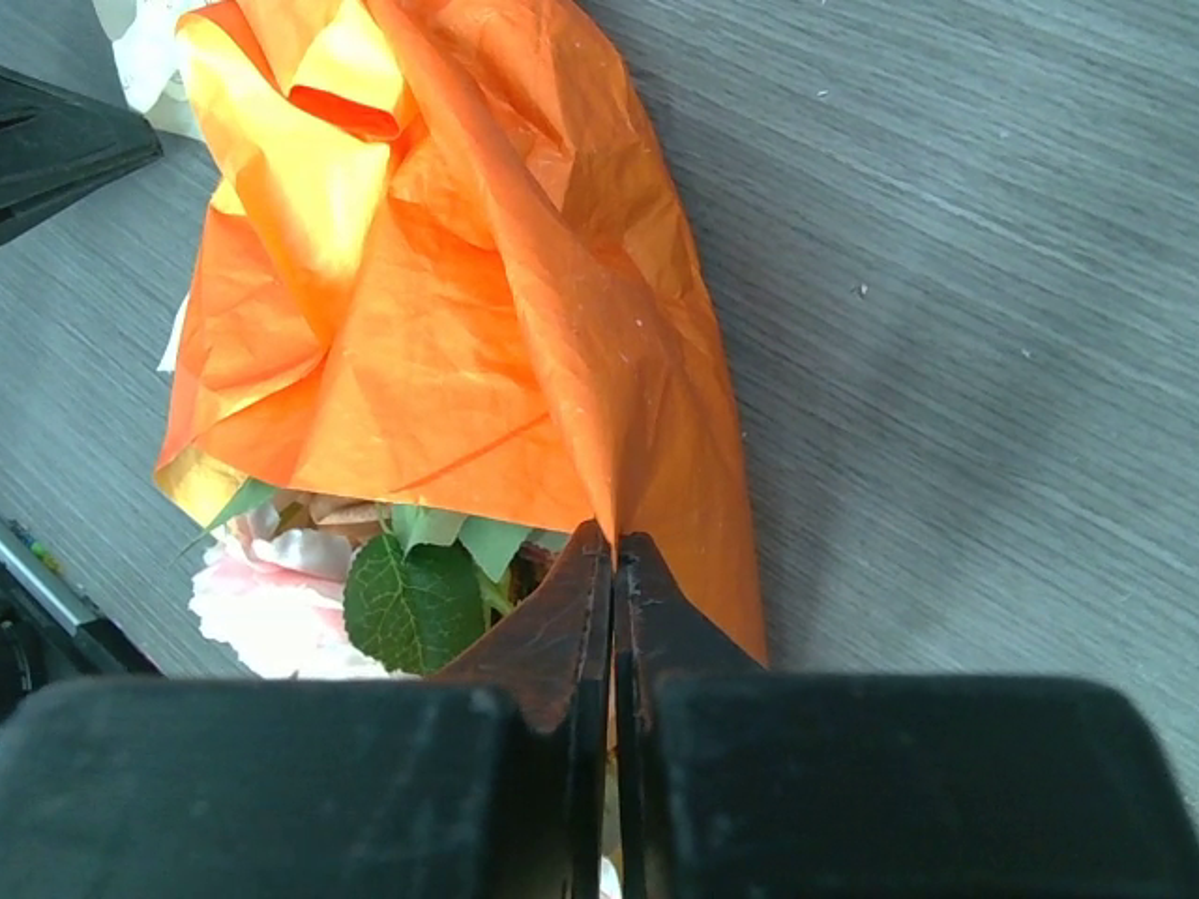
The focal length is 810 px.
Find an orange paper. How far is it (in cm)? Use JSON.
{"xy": [452, 354], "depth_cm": 19.8}
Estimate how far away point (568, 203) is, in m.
0.19
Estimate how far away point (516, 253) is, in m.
0.14
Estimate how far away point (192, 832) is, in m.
0.03
